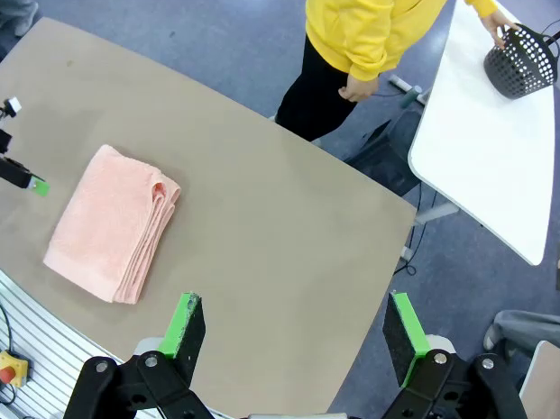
Please report the distance between the lens and the point at (120, 352). Around 0.552 m
Calculate the distance from the point at (120, 352) to the point at (472, 241). Around 1.899 m
Work out which of the point at (274, 40) and the point at (190, 290) is closer to the camera. The point at (190, 290)
As seen in the photo, which lies farther from the camera: the point at (482, 12) or the point at (499, 302)? The point at (499, 302)
What depth does the camera see the point at (472, 241) at? Around 1.735 m
So how far away from us is the point at (302, 309) in this picture? Around 0.635 m
distance the point at (482, 12) and the point at (190, 290) Around 1.087 m
